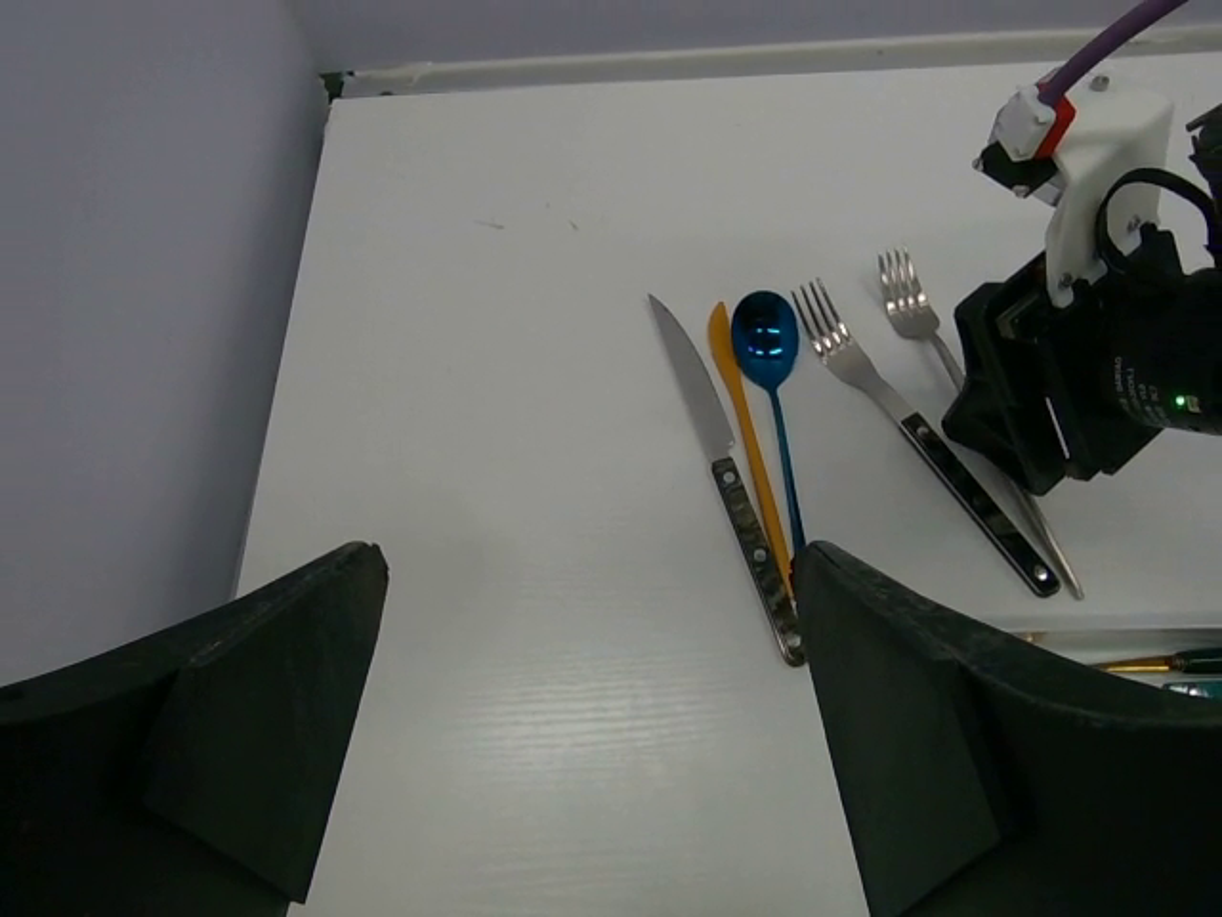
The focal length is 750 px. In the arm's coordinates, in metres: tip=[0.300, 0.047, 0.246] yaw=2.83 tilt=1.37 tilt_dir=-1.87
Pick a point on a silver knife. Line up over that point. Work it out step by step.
Silver knife: at (697, 390)
Where the gripper would land: (637, 730)
Gap right in the image ≈ 0.039 m
Gap up in the image ≈ 0.187 m
Image right, in the arm's axes = (cos(yaw), sin(yaw)) = (cos(2.83), sin(2.83)) = (-0.952, 0.307)
Image up, in the arm's axes = (-sin(yaw), cos(yaw)) = (-0.307, -0.952)
Move = gap right × image right + gap up × image up = 0.039 × (-0.952, 0.307) + 0.187 × (-0.307, -0.952) = (-0.095, -0.166) m
New position = tip + move = (0.300, 0.047) + (-0.095, -0.166) = (0.205, -0.119) m
Distance to move = √((-0.095)² + (-0.166)²) = 0.191 m
Lined up before the move (within 0.02 m)? 0.191 ≥ 0.02, so no
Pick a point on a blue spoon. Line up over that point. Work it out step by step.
Blue spoon: at (766, 339)
Where the gripper would land: (637, 730)
Gap right in the image ≈ 0.078 m
Gap up in the image ≈ 0.208 m
Image right, in the arm's axes = (cos(yaw), sin(yaw)) = (cos(2.83), sin(2.83)) = (-0.952, 0.307)
Image up, in the arm's axes = (-sin(yaw), cos(yaw)) = (-0.307, -0.952)
Move = gap right × image right + gap up × image up = 0.078 × (-0.952, 0.307) + 0.208 × (-0.307, -0.952) = (-0.138, -0.174) m
New position = tip + move = (0.300, 0.047) + (-0.138, -0.174) = (0.162, -0.127) m
Distance to move = √((-0.138)² + (-0.174)²) = 0.222 m
Lined up before the move (within 0.02 m)? 0.222 ≥ 0.02, so no
